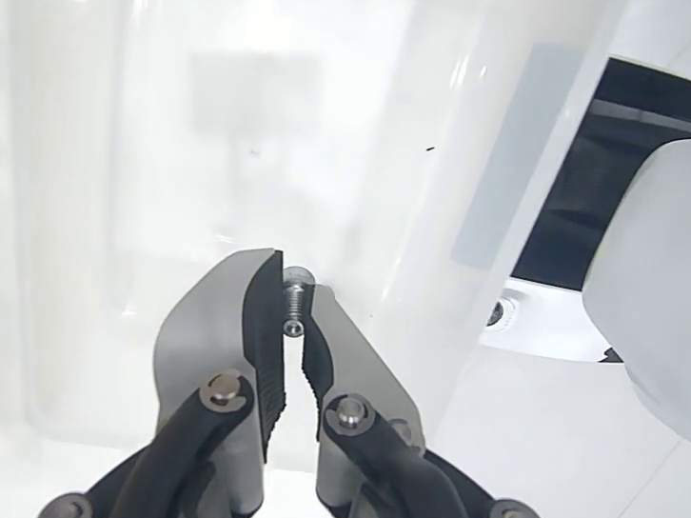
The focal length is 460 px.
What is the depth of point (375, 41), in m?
0.233
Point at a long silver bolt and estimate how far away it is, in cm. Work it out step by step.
Pixel: (302, 279)
Edges: (298, 267), (298, 336)
Size in pixels = 336 - 267 = 69 px
True size ~ 2.1 cm
Depth = focal length * true size / size in pixels = 460 * 2.1 / 69 = 14.0 cm
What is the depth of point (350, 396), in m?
0.092
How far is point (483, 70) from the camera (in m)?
0.240
